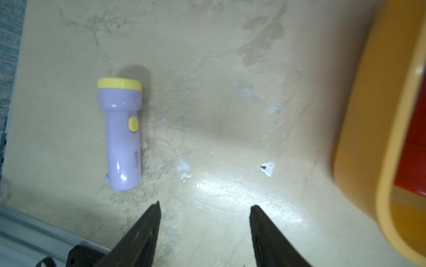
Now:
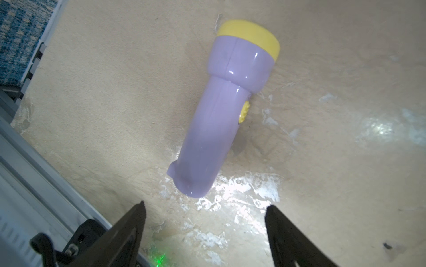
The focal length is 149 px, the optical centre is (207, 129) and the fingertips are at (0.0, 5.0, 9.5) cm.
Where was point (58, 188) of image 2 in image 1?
[45, 233]
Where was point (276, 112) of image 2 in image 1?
[165, 113]
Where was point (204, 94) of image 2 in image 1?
[107, 124]
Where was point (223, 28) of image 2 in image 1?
[98, 84]
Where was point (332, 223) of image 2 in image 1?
[227, 168]
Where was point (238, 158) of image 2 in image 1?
[155, 153]
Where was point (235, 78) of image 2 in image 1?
[117, 108]
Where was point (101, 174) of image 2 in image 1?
[73, 206]
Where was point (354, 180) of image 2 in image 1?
[226, 134]
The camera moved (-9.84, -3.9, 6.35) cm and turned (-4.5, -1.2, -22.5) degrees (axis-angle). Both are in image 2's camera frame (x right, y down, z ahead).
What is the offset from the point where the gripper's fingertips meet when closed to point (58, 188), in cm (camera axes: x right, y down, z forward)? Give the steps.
In image 1: (45, 233)
Lens distortion: small, but non-square pixels can throw off triangulation
Depth ≈ 17.5 cm
Right of the camera ≈ -17.5 cm
Down from the camera ≈ 6.5 cm
From the fingertips = (right, down, depth) − fingertips = (-17.5, 6.5, 17.5) − (0.0, 5.0, 9.5) = (-17.5, 1.5, 8.0) cm
Between the fingers? no
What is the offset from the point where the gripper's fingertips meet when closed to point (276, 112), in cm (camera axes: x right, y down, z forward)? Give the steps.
In image 1: (165, 113)
Lens distortion: small
With the camera's turn undone = (165, 113) rotated by (4.5, 1.2, 22.5) degrees = (179, 87)
Disparity in x = 179 − 276 = -97 px
Pixels from centre = 179 − 207 = -28 px
Depth = (focal length × move right − pixels from centre × move ahead) / disparity = (149 × (-9.84) − (-28) × 6.35) / (-97) = (-1466.16 − (-177.8)) / (-97) = -1288.36 / (-97) = 13.3 cm
Right of the camera = (x − centre x) × depth / focal length = (276 − 207) × 13.3 / 149 = 6.2 cm
Down from the camera = (y − centre y) × depth / focal length = (112 − 129) × 13.3 / 149 = -1.5 cm
From the fingertips = (right, down, depth) − fingertips = (6.2, -1.5, 13.3) − (0.0, 5.0, 9.5) = (6.2, -6.5, 3.8) cm
Between the fingers? no
